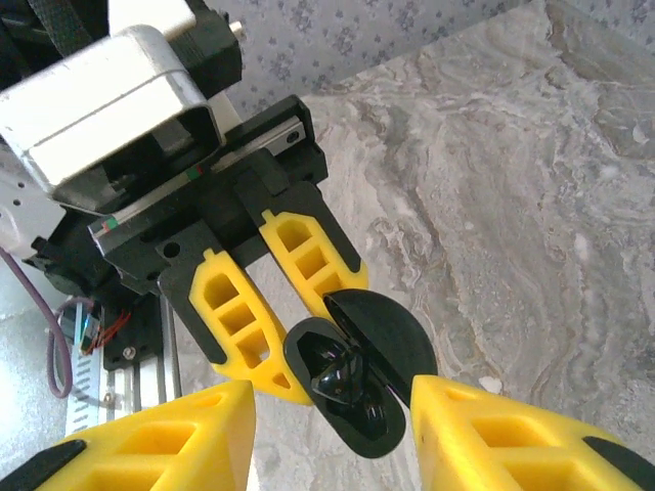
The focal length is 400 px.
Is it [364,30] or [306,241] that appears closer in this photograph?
[306,241]

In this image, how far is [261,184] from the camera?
0.145 metres

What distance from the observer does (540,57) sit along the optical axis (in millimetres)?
588

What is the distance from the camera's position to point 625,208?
0.425m

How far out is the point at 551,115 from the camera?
521mm

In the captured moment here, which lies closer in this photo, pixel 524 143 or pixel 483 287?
pixel 483 287

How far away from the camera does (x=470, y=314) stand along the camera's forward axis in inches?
15.76

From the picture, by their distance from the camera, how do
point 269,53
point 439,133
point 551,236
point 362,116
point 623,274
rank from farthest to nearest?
point 269,53 > point 362,116 > point 439,133 > point 551,236 > point 623,274

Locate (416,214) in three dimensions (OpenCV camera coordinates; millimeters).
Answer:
(105, -38, 483)

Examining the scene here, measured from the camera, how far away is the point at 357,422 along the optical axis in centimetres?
12.0

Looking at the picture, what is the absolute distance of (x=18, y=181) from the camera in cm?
35.4

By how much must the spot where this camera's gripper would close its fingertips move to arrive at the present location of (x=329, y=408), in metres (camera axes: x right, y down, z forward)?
(-0.001, 0.014, 0.029)

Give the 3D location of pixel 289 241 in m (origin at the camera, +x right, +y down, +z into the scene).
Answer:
(-0.015, -0.002, 0.150)

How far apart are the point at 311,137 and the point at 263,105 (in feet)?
1.964

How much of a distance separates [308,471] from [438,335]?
0.575 ft

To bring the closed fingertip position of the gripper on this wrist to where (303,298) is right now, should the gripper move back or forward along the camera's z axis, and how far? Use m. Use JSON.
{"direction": "forward", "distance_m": 0.049}

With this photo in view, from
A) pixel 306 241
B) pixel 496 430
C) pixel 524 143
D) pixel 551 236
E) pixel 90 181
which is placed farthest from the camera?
pixel 524 143

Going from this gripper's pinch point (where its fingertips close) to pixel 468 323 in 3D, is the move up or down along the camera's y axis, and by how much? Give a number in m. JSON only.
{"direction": "down", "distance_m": 0.042}

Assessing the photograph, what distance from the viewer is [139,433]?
2.72 inches

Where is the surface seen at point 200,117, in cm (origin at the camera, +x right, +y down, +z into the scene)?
(-3.3, -3.3, 10.1)

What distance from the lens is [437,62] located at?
63.6 cm

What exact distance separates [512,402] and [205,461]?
0.182 ft

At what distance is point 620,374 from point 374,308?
33.8 centimetres

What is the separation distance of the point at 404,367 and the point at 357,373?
1.7 centimetres

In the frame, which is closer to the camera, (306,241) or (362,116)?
(306,241)

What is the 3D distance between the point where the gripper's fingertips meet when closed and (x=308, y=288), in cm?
5.3

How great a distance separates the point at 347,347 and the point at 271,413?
301 millimetres
